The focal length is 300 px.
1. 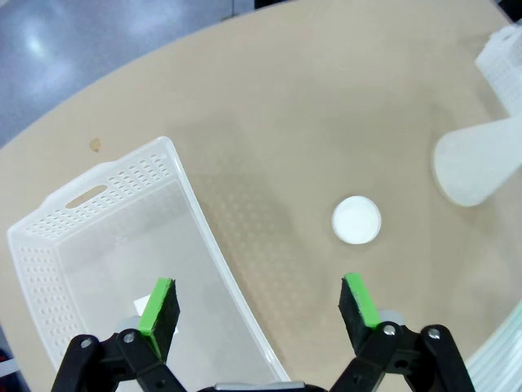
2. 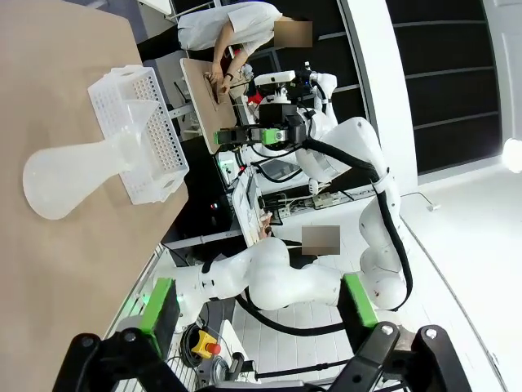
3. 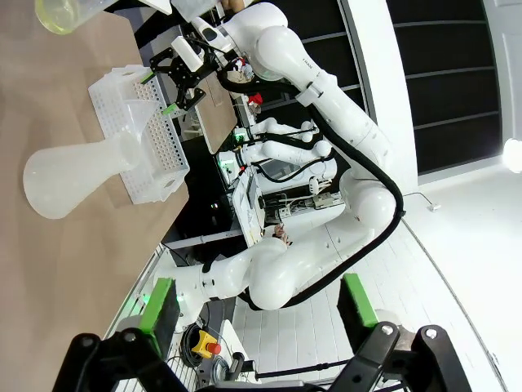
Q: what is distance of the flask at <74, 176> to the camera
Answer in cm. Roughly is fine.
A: 31 cm or so.
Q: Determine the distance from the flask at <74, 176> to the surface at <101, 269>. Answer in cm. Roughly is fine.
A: I get 20 cm.
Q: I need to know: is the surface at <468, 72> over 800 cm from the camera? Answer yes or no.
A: no
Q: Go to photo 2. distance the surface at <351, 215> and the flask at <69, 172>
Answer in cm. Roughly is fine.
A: Looks like 435 cm.
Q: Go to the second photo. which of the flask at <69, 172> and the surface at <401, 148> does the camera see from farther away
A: I think the surface at <401, 148>.
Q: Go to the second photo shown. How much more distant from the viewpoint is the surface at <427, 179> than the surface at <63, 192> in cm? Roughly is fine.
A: Depth difference is 434 cm.
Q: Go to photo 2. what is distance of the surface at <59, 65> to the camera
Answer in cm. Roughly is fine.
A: Roughly 40 cm.
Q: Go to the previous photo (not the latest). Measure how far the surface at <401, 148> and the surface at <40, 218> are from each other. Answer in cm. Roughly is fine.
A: Just about 484 cm.
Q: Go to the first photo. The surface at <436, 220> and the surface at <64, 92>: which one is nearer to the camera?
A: The nearer one is the surface at <436, 220>.
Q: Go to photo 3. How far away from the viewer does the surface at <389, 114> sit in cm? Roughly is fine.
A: Roughly 408 cm from the viewpoint.
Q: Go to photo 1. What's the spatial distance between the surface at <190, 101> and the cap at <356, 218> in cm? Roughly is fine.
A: About 24 cm apart.
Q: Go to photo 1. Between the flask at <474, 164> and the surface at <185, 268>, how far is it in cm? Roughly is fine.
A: They're about 35 cm apart.
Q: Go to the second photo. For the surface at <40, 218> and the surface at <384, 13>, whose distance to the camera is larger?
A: It's the surface at <384, 13>.
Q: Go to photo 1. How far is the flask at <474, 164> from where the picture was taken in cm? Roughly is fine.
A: Maybe 27 cm.
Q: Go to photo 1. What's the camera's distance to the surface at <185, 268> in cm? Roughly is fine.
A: That's 31 cm.
